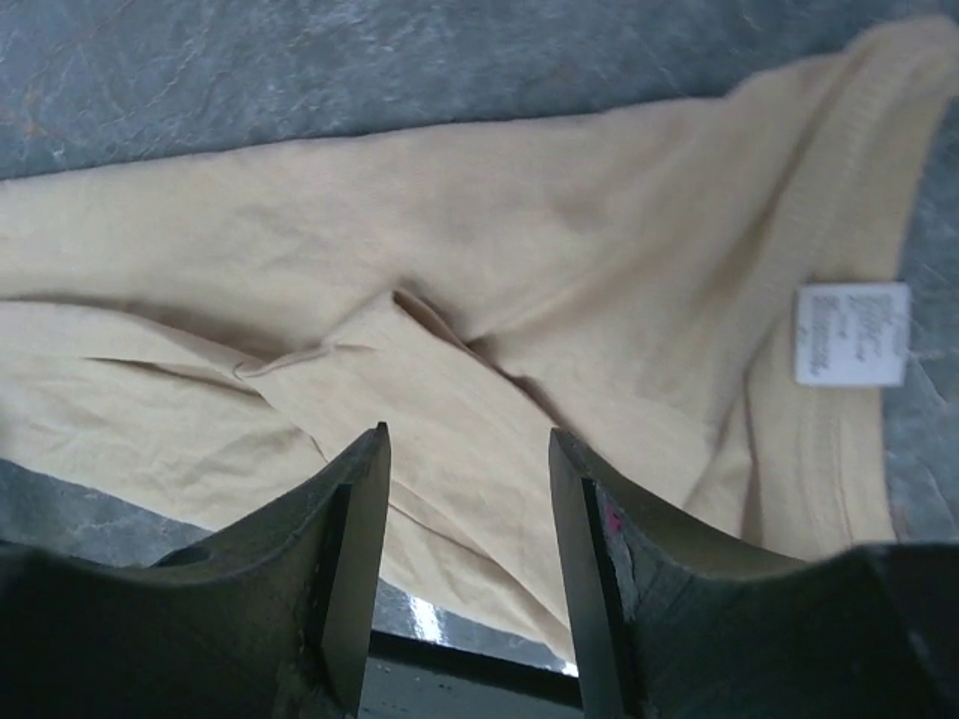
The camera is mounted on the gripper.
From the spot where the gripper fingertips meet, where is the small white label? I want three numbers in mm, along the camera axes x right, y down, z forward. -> (114, -31, 25)
